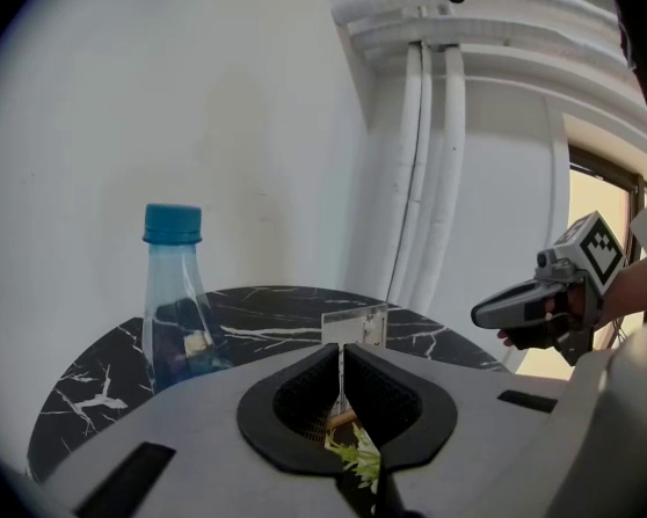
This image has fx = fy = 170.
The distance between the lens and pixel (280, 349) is 0.29 m.
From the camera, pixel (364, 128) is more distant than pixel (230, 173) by 0.40 m.
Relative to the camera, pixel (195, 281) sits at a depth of 0.09 m.
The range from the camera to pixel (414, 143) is 0.58 m.
